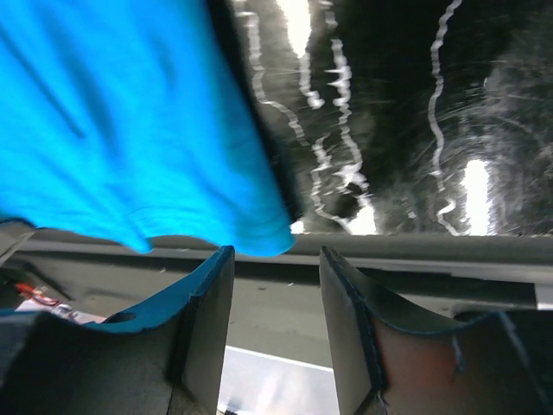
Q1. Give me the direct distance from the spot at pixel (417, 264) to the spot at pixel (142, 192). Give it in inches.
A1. 5.4 inches

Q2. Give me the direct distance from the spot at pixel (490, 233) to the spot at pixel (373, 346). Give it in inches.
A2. 3.2 inches

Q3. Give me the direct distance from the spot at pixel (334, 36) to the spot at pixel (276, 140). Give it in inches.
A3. 1.7 inches

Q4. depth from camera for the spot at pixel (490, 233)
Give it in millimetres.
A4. 122 millimetres

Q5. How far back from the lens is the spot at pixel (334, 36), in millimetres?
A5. 91 millimetres

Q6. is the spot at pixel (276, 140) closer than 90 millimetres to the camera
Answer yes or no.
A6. No

